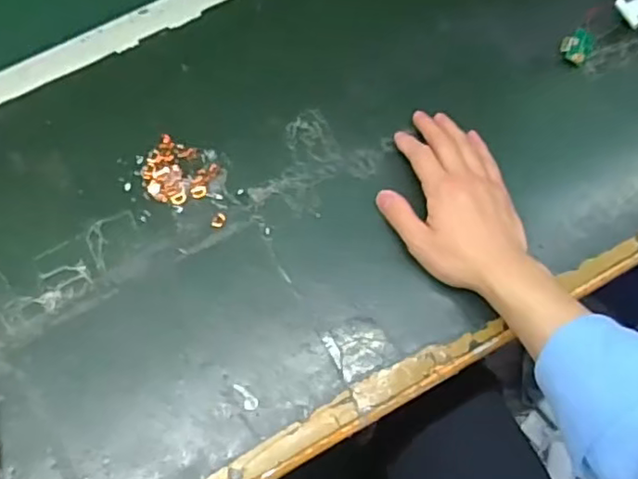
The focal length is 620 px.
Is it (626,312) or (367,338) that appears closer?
(367,338)

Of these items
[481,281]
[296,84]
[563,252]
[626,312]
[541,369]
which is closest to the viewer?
[541,369]

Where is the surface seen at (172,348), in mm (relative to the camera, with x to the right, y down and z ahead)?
(-118, 88, 488)

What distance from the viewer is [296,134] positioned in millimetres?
554

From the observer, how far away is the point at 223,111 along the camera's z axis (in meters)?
0.564

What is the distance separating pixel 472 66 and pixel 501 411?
0.345 m

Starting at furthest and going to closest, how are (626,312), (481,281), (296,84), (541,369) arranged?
(626,312) > (296,84) > (481,281) > (541,369)

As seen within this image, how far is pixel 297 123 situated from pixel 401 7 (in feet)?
0.506

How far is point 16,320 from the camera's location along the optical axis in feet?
1.616

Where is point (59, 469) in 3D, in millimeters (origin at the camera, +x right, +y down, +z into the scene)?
(-198, 175, 454)

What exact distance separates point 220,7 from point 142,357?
1.102 feet

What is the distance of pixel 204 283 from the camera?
50.8 cm

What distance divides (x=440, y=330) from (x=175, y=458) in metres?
0.230

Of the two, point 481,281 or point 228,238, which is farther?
point 228,238

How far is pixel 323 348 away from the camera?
1.607 ft

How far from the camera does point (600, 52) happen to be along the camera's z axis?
0.580 m

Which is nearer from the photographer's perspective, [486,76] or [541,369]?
[541,369]

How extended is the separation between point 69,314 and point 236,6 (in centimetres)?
32.5

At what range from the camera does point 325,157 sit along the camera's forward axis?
21.57 inches

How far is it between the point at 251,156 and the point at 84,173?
145 millimetres

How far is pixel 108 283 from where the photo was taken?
0.508m

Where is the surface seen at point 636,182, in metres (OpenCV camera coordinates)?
(0.276, -0.048, 0.546)

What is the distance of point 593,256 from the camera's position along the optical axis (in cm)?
51.3
